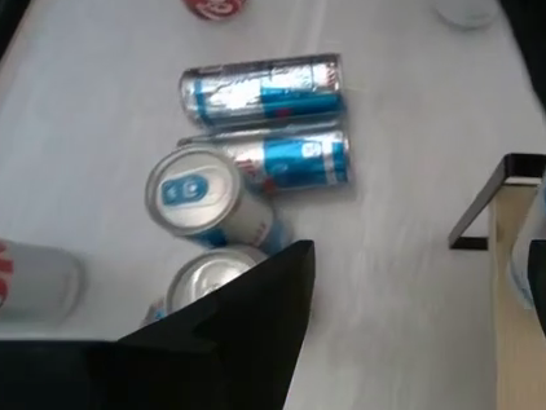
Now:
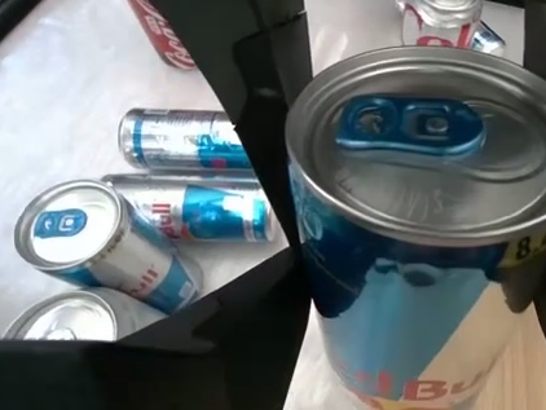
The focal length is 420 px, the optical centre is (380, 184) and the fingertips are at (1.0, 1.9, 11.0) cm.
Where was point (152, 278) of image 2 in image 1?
[262, 230]
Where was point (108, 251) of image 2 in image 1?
[233, 209]
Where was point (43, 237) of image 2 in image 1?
[174, 204]
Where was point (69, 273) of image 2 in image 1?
[204, 235]
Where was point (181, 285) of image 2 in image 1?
[280, 232]
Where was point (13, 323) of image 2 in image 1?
[170, 286]
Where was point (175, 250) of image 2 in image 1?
[270, 202]
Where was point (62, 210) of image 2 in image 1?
[181, 177]
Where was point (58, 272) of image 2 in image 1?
[195, 235]
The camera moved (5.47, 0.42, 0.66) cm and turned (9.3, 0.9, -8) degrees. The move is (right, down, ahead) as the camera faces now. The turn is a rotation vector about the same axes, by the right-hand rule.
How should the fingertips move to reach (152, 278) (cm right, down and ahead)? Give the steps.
Match in image 1: (262, 230)
Lens distortion: small
Corrected for the turn = (262, 230) rotated by (-9.3, -0.9, 8) degrees = (241, 283)
Parallax in x = 241 - 152 = 89 px
Pixels from centre = 241 - 380 = -139 px
Depth = (focal length * move right - pixels from centre * move ahead) / parallax = (420 * 5.47 - (-139) * 0.66) / 89 = (2297.4 - (-91.74)) / 89 = 2389.14 / 89 = 26.8 cm
Right of the camera ≈ -14.7 cm
Down from the camera ≈ 6.1 cm
Offset = (right, down, depth) - fingertips = (-14.7, 6.1, 26.8) - (1.0, 1.9, 11.0) = (-15.7, 4.2, 15.8) cm
Would the fingertips close on that exact spot? no
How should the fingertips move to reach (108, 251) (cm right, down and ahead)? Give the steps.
Match in image 1: (233, 209)
Lens distortion: small
Corrected for the turn = (233, 209) rotated by (-9.3, -0.9, 8) degrees = (216, 257)
Parallax in x = 216 - 108 = 108 px
Pixels from centre = 216 - 380 = -164 px
Depth = (focal length * move right - pixels from centre * move ahead) / parallax = (420 * 5.47 - (-164) * 0.66) / 108 = (2297.4 - (-108.24)) / 108 = 2405.64 / 108 = 22.3 cm
Right of the camera ≈ -14.6 cm
Down from the camera ≈ 3.6 cm
Offset = (right, down, depth) - fingertips = (-14.6, 3.6, 22.3) - (1.0, 1.9, 11.0) = (-15.6, 1.7, 11.3) cm
Would the fingertips close on that exact spot? no
